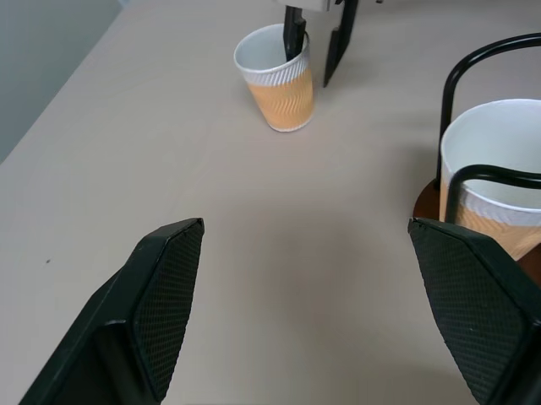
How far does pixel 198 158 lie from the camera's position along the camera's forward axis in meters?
0.39

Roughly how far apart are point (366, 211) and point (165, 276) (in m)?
0.24

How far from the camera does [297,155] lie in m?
0.34

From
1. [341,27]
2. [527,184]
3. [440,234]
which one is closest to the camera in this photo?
[440,234]

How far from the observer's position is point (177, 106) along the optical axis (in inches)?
17.76

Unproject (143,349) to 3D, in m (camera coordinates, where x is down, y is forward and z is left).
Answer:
(0.027, 0.062, 0.024)

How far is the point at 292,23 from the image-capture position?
0.28 m

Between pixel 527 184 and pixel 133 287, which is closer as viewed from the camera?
pixel 133 287

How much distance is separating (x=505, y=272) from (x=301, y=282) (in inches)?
8.27

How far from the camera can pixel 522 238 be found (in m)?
0.17

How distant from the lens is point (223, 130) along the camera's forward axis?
0.40 meters

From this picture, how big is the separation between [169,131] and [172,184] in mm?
91

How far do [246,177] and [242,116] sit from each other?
0.09 meters

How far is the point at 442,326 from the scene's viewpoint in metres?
0.09

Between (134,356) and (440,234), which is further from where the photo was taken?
(440,234)

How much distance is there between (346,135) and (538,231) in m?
0.20

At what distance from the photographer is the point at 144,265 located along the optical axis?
2.70 inches

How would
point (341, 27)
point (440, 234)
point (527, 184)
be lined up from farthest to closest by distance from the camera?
point (341, 27) > point (527, 184) > point (440, 234)

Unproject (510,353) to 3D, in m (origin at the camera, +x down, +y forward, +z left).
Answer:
(0.028, 0.061, -0.045)

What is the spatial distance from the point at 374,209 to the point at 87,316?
25.4 centimetres

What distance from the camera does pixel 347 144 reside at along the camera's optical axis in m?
0.33

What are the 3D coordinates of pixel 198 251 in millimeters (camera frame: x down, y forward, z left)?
(14, 100, 22)
